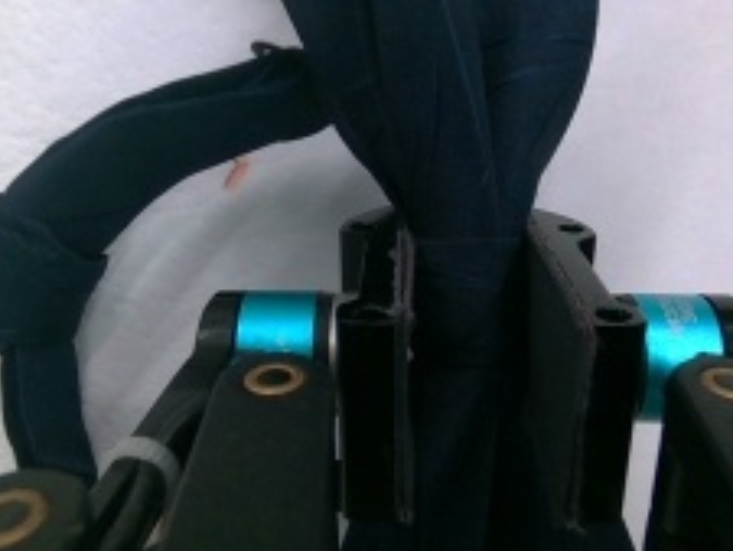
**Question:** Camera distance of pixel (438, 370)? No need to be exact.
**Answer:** 4 inches

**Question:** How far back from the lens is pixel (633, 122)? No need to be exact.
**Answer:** 5 inches

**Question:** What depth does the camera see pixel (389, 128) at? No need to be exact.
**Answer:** 4 inches

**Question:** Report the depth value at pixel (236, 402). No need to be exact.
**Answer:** 3 inches

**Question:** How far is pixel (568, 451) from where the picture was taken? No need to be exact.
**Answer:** 3 inches

